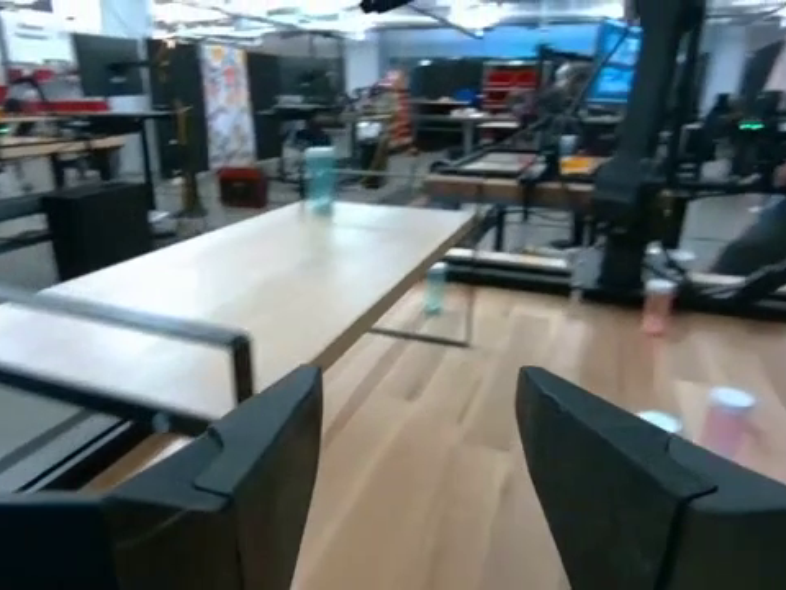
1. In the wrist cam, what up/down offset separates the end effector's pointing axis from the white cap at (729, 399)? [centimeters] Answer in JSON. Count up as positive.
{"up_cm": -13.0}
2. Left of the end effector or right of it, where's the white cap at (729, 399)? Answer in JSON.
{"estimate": "right"}
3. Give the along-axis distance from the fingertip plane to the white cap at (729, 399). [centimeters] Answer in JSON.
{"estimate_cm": 21.8}
